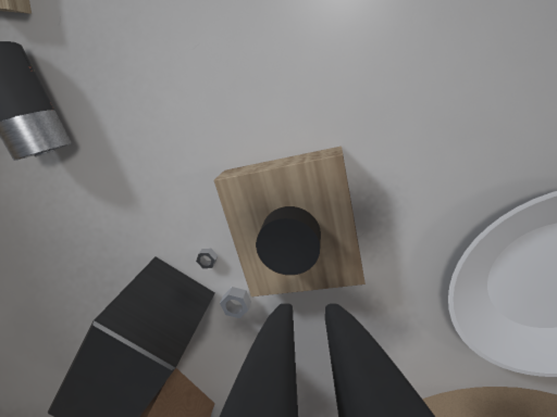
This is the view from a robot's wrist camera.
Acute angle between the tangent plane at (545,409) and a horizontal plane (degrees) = 80
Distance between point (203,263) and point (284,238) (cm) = 8
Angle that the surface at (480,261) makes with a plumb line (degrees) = 61
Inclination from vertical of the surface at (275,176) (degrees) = 90
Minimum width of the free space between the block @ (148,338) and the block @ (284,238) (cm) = 4
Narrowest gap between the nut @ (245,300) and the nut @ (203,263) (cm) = 2
